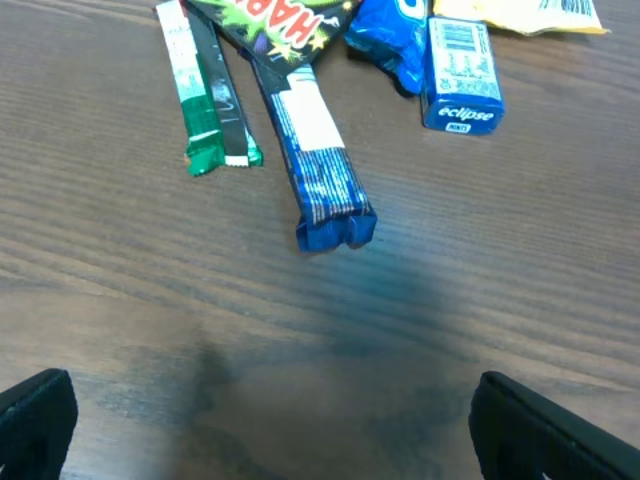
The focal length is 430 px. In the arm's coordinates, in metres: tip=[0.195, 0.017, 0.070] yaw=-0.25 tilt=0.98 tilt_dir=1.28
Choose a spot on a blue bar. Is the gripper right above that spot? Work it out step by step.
Blue bar: pixel (316, 180)
Going straight down, the gripper lands at: (254, 433)
Gap right in the image ≈ 0.026 m
Gap up in the image ≈ 0.106 m
Image right, in the arm's axes = (cos(yaw), sin(yaw)) = (cos(-0.25), sin(-0.25)) = (0.969, -0.247)
Image up, in the arm's axes = (-sin(yaw), cos(yaw)) = (0.247, 0.969)
Move = gap right * image right + gap up * image up = 0.026 * (0.969, -0.247) + 0.106 * (0.247, 0.969) = (0.051, 0.096) m
New position = tip + move = (0.195, 0.017) + (0.051, 0.096) = (0.246, 0.113) m
Distance to move = sqrt(0.051^2 + 0.096^2) = 0.109 m
Lined up (within 0.02 m)? 0.109 >= 0.02, so no
